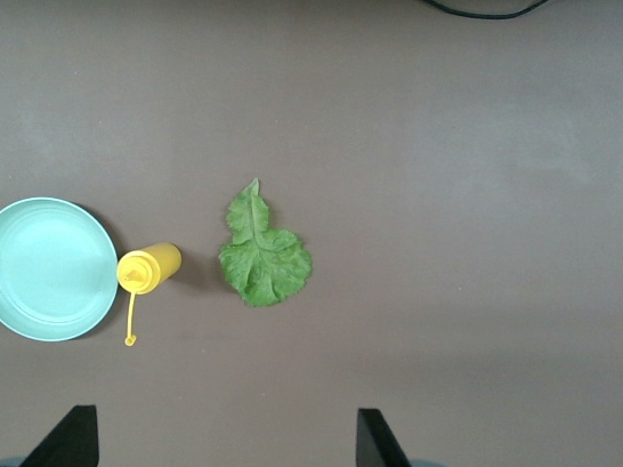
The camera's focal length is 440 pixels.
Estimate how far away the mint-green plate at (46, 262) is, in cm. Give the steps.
Actual size ≈ 19.7 cm
Opposite edges: (46, 198), (46, 340)
Size in pixels = 340 − 198 = 142 px
Distance = focal length × actual size / size in pixels = 440 × 19.7 / 142 = 61.0 cm
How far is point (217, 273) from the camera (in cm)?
61.7
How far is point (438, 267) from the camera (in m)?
0.608
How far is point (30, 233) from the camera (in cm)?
60.9
